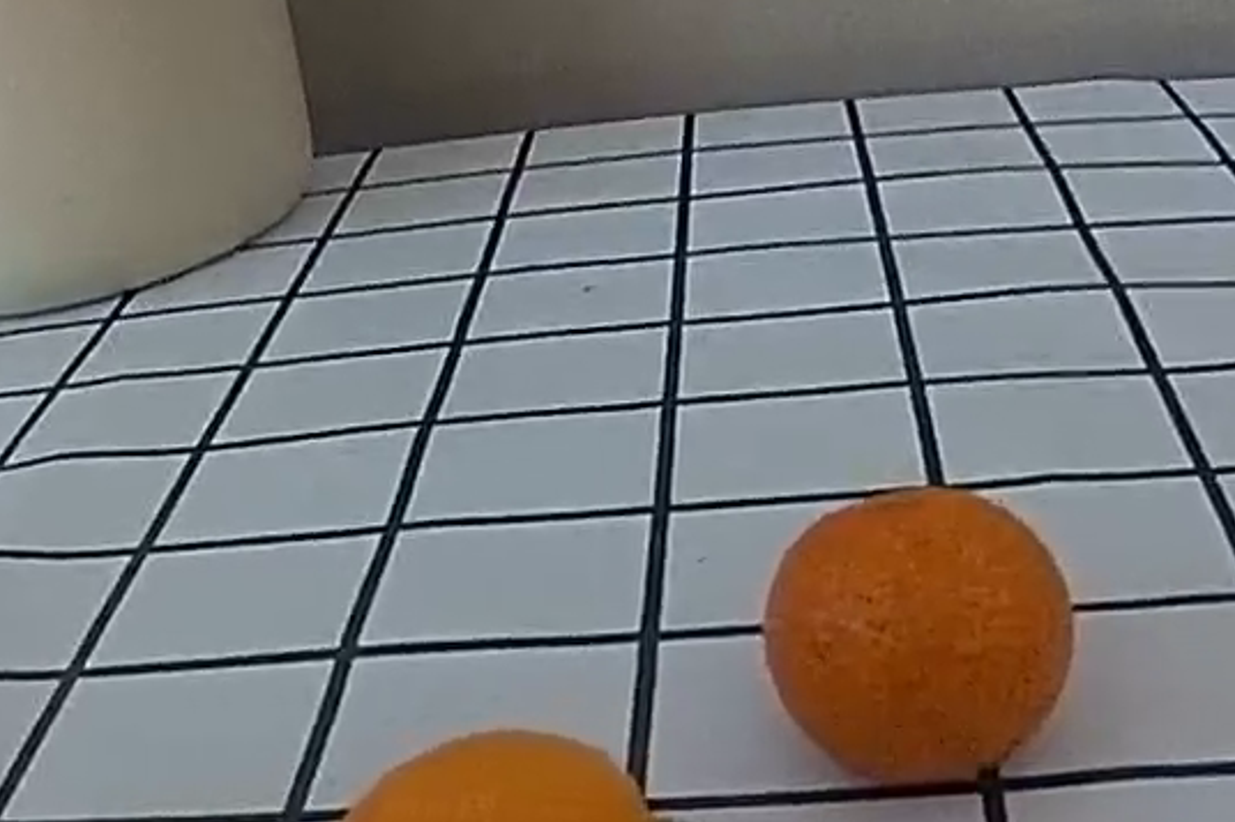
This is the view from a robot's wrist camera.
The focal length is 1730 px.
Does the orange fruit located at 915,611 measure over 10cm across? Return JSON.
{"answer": false}
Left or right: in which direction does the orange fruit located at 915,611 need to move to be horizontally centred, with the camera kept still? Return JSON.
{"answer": "left"}
